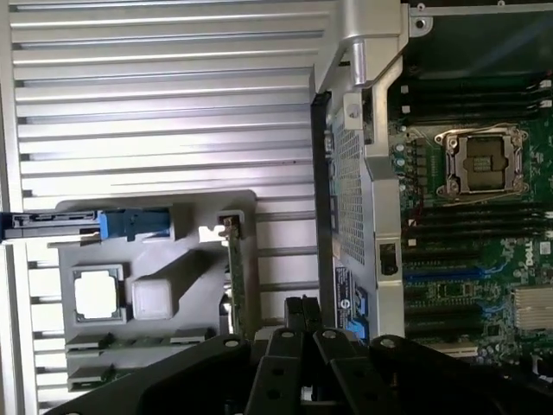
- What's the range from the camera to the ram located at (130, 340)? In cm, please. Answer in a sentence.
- The camera is 36.8cm from the ram located at (130, 340).
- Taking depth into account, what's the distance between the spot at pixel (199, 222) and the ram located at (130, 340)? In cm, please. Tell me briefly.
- About 14.9cm.
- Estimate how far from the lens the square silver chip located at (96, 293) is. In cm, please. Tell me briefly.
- 35.6cm or so.
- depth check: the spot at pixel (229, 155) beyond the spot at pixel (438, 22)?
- Yep
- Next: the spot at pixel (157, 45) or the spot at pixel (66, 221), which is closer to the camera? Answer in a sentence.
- The spot at pixel (66, 221) is closest.
